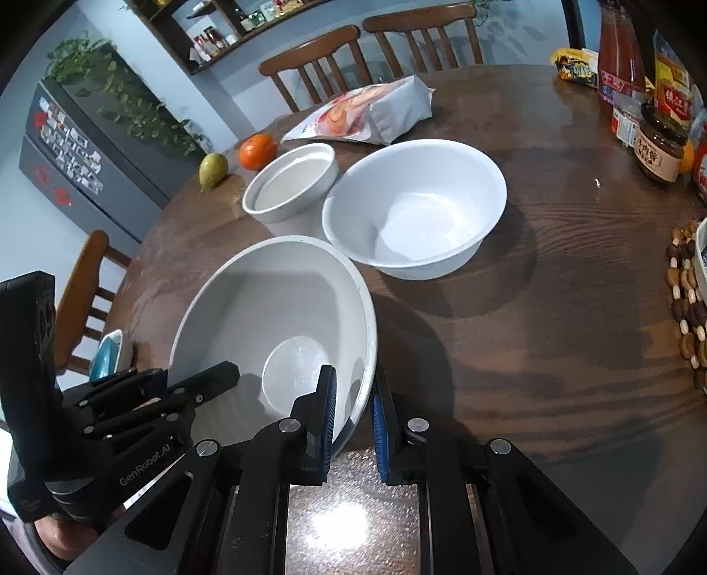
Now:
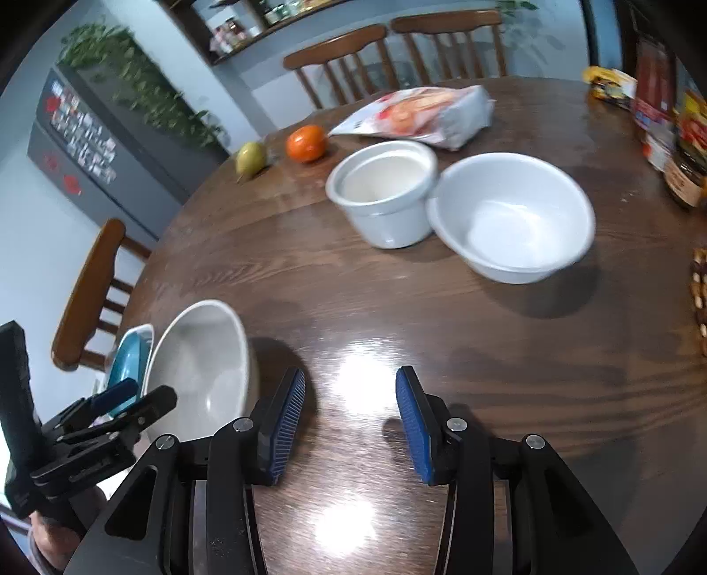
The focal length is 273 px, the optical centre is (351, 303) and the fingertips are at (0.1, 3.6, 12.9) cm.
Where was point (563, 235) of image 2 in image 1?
[479, 218]
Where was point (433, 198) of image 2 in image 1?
[327, 199]
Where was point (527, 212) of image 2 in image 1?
[448, 200]
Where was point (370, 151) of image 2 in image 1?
[290, 156]
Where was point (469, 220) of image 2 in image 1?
[383, 217]
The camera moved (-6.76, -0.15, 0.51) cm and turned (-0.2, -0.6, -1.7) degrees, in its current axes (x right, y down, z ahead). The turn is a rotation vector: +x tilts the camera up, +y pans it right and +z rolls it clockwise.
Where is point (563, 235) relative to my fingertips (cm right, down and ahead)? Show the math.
In image 1: (479, 218)
Lens distortion: too large to triangulate
Estimated depth ≈ 14.8 cm
Right of the camera ≈ 15.2 cm
Down from the camera ≈ -4.8 cm
From the fingertips = (right, down, depth) − fingertips = (15.2, -4.8, 14.8) − (0.1, 3.6, 12.9) = (15.1, -8.4, 1.9) cm
Between the fingers? no
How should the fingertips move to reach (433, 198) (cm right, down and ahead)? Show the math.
In image 1: (327, 199)
Lens distortion: too large to triangulate
Estimated depth ≈ 17.4 cm
Right of the camera ≈ 5.7 cm
Down from the camera ≈ -7.3 cm
From the fingertips = (right, down, depth) − fingertips = (5.7, -7.3, 17.4) − (0.1, 3.6, 12.9) = (5.6, -10.9, 4.5) cm
Between the fingers? no
